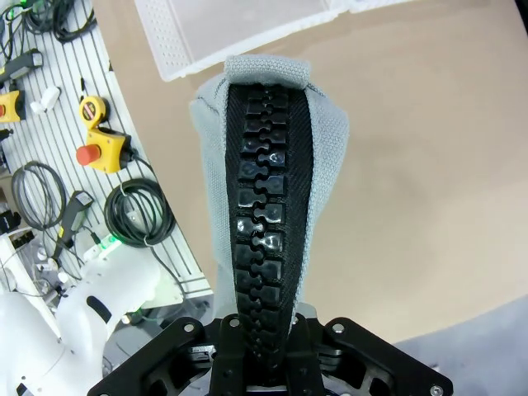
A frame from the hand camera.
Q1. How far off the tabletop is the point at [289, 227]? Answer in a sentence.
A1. Measured up from the tabletop, the point at [289, 227] is at 30.1 centimetres.

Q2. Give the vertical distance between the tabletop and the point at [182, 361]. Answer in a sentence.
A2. Relative to the tabletop, the height of the point at [182, 361] is 31.1 centimetres.

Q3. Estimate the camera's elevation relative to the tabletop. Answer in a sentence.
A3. The camera is 37.8 centimetres above the tabletop.

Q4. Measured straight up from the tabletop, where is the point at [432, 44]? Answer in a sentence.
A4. Relative to the tabletop, the height of the point at [432, 44] is 0.0 centimetres.

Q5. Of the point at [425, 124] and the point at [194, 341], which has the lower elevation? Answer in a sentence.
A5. The one that's lower is the point at [425, 124].

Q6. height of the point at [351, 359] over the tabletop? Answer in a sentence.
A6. The point at [351, 359] is 30.2 centimetres above the tabletop.

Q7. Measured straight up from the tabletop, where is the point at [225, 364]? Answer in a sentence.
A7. The point at [225, 364] is 31.8 centimetres above the tabletop.

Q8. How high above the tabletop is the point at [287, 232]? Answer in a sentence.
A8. Measured up from the tabletop, the point at [287, 232] is at 30.2 centimetres.

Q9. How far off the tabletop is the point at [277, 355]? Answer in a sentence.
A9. Measured up from the tabletop, the point at [277, 355] is at 31.1 centimetres.

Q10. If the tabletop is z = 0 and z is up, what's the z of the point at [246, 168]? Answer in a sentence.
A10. Measured up from the tabletop, the point at [246, 168] is at 29.8 centimetres.

